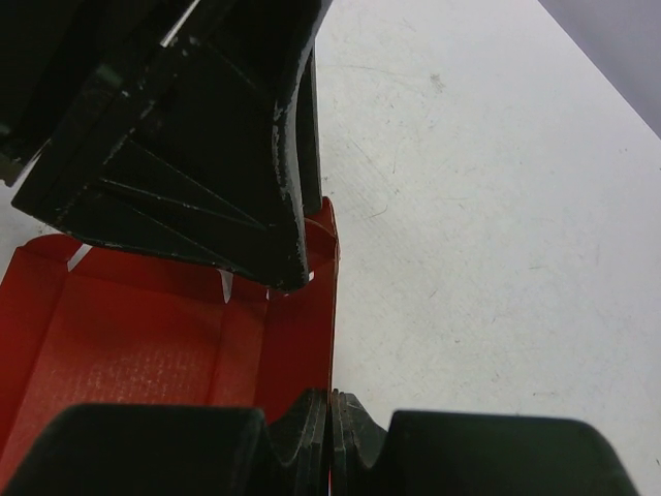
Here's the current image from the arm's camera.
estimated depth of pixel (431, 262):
29.0 centimeters.
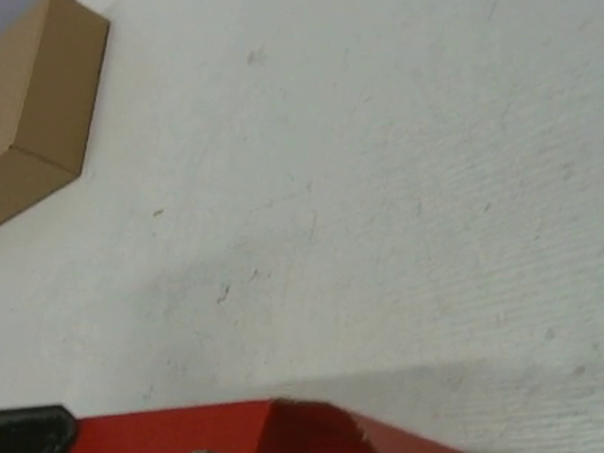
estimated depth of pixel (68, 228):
53.8 centimeters.
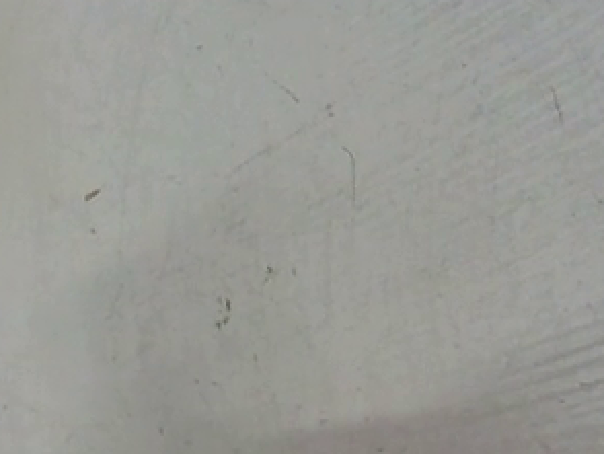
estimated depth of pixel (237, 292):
28.2 centimeters.
